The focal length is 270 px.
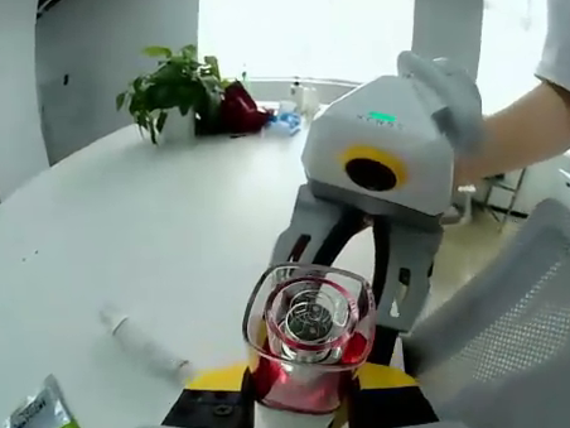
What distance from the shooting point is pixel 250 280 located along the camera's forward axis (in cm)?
30.5

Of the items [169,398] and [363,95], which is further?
[169,398]

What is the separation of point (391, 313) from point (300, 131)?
87.8 centimetres

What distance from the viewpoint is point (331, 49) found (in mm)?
1891

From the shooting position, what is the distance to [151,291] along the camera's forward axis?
0.282m

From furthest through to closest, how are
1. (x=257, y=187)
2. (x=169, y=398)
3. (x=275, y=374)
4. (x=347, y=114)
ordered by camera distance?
1. (x=257, y=187)
2. (x=169, y=398)
3. (x=347, y=114)
4. (x=275, y=374)

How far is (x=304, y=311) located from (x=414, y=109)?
0.304 ft

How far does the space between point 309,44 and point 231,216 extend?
205.1cm

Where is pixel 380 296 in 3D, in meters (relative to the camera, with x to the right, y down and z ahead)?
(0.052, 0.044, 0.134)

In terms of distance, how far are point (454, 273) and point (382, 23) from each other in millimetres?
1992

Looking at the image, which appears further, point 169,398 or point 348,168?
point 169,398

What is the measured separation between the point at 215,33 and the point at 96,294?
7.725 feet

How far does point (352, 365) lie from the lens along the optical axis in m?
0.075

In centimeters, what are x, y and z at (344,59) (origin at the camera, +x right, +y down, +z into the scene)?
(47.4, -129.1, 191.9)

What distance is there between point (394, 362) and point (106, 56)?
3.134 metres

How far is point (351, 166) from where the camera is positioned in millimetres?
115

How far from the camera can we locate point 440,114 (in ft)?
0.319

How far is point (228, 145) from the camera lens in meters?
0.765

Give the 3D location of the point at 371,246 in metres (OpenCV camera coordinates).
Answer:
(0.123, 0.045, 0.366)

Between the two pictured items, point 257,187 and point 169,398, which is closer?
point 169,398

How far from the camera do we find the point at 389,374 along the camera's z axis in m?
0.084

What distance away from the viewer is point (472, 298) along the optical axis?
18.0 centimetres

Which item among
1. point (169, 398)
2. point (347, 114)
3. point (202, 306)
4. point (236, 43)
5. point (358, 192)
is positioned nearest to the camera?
point (347, 114)
